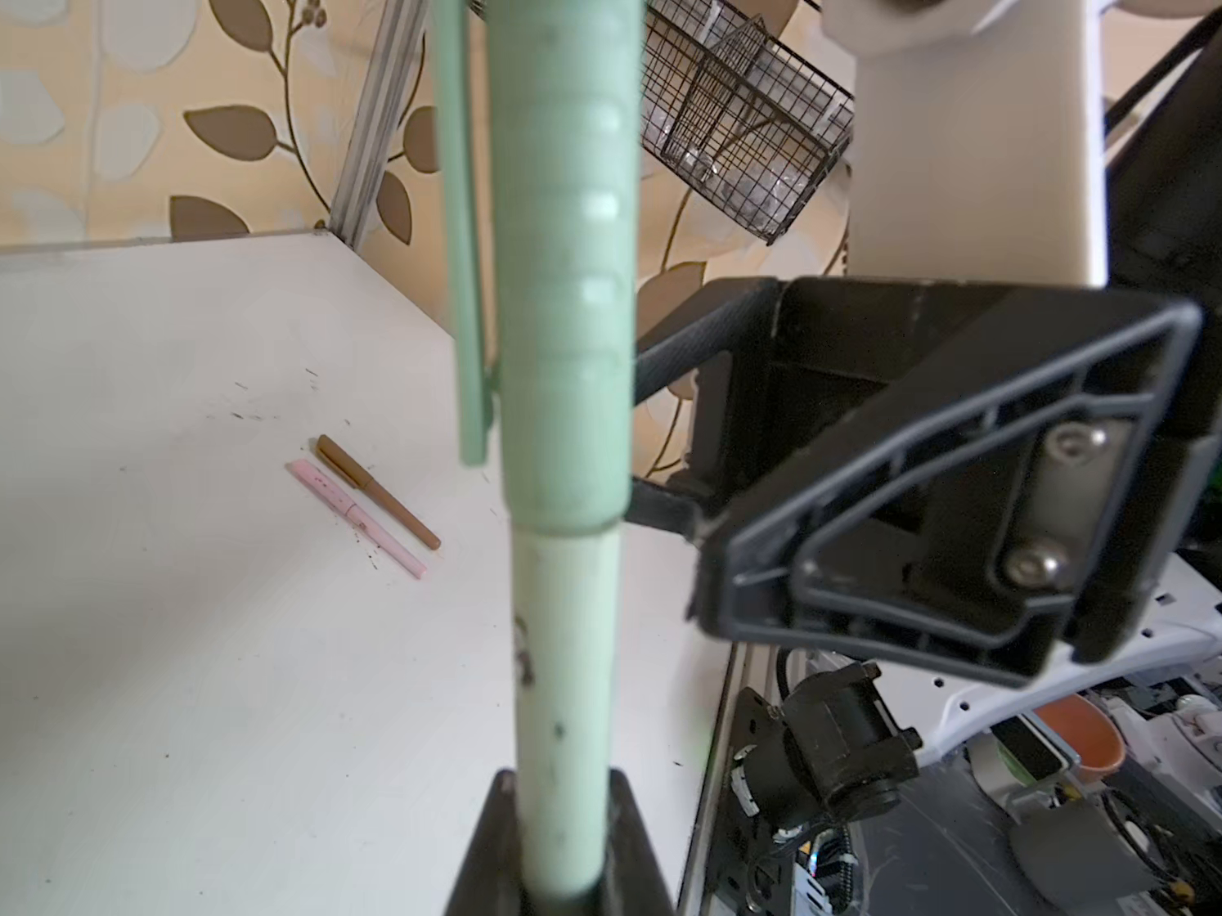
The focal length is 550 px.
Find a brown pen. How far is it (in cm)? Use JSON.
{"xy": [330, 451], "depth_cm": 47.3}
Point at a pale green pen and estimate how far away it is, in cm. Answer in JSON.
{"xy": [564, 49], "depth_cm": 4.1}
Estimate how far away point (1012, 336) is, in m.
0.086
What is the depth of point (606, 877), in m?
0.070
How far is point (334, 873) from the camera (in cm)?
29.4
